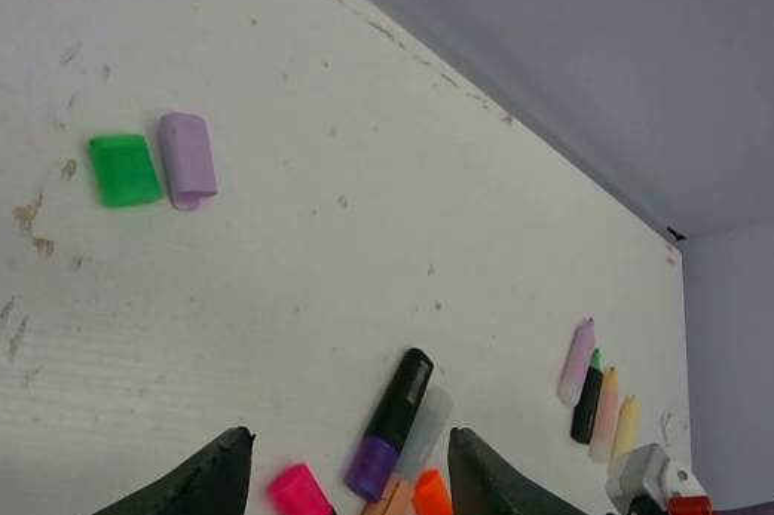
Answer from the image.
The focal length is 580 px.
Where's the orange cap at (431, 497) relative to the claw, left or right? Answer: Right, judging by the image.
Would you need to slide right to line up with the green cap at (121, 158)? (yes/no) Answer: no
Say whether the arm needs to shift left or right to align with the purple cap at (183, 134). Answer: Pretty sure it's left.
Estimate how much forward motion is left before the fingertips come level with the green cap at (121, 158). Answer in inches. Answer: Estimated 6.2 inches.
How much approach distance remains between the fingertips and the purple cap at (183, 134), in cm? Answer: That'd be 18.1 centimeters.
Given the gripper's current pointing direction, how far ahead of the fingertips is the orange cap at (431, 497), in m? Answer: About 0.095 meters, forward only.
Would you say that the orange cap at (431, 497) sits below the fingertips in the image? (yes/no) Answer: Yes.
